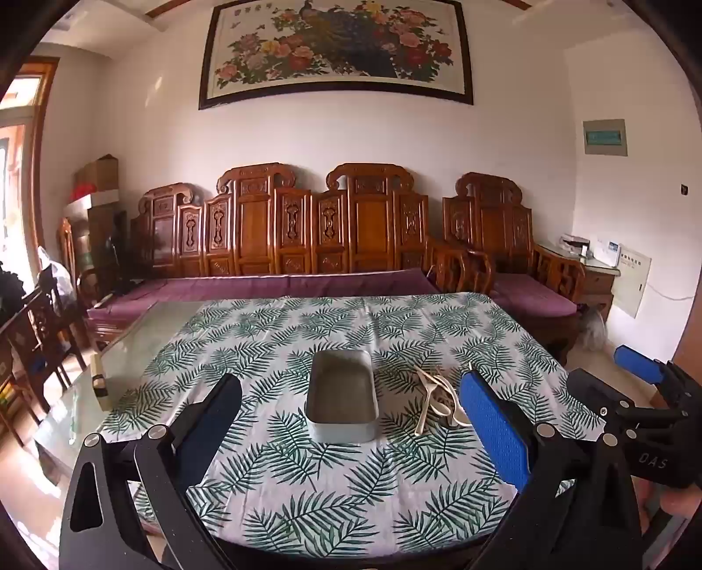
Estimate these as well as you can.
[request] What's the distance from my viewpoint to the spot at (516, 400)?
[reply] about 0.47 m
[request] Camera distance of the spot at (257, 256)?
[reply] about 1.56 m
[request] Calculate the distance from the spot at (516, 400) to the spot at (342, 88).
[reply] about 1.75 m
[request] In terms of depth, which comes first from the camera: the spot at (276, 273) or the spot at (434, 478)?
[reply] the spot at (434, 478)
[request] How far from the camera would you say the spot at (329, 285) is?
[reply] about 1.38 m
